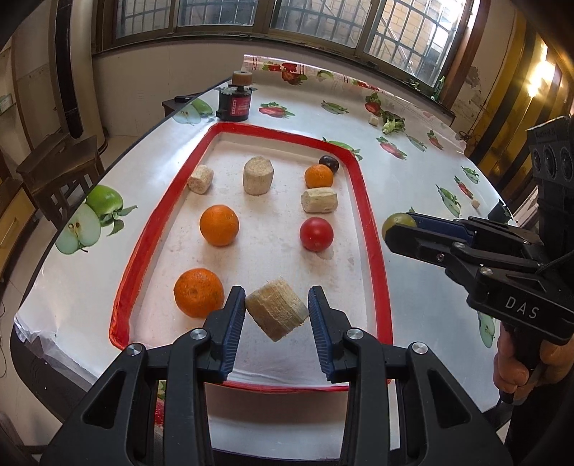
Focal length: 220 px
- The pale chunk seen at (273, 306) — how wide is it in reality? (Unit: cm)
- 2.7 centimeters
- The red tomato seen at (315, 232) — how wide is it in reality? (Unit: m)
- 0.032 meters
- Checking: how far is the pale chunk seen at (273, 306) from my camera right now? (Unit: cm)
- 11.3 centimeters
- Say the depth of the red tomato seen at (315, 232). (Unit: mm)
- 195 millimeters
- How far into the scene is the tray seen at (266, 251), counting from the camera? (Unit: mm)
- 203 millimeters
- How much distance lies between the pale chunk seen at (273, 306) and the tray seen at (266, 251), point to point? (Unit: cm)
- 9.3 centimeters
